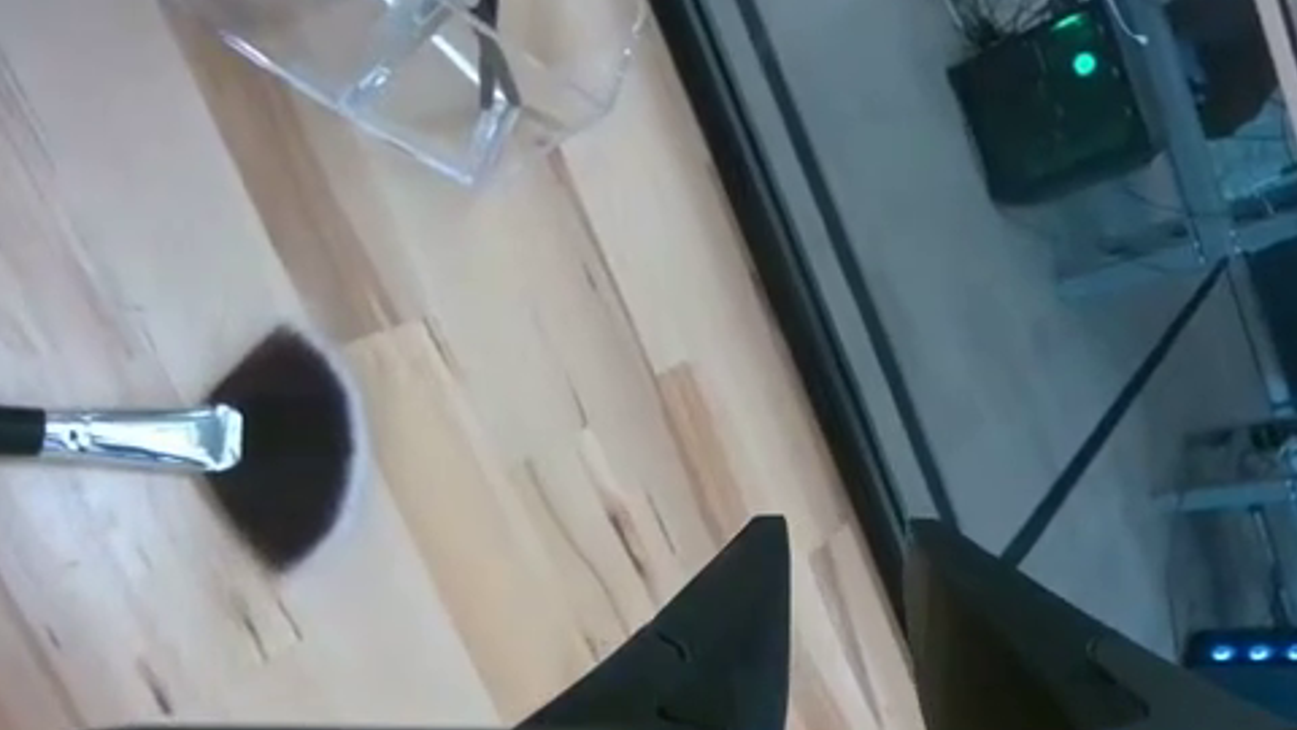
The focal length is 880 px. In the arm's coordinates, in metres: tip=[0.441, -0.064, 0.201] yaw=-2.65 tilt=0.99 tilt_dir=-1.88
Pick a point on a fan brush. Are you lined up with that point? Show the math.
Fan brush: pixel (220, 442)
Where the gripper would land if lowered vertically: (248, 590)
Offset right in the picture: about -0.015 m
Offset up in the picture: about 0.041 m
Picture right, in the arm's axes = (cos(yaw), sin(yaw)) = (cos(-2.65), sin(-2.65)) = (-0.882, -0.472)
Picture up, in the arm's axes = (-sin(yaw), cos(yaw)) = (0.472, -0.882)
Move = offset right * picture right + offset up * picture up = -0.015 * (-0.882, -0.472) + 0.041 * (0.472, -0.882) = (0.033, -0.029) m
New position = tip + move = (0.441, -0.064) + (0.033, -0.029) = (0.474, -0.093) m
Distance to move = sqrt(0.033^2 + (-0.029)^2) = 0.044 m
Lined up (within 0.02 m)? 0.044 >= 0.02, so no
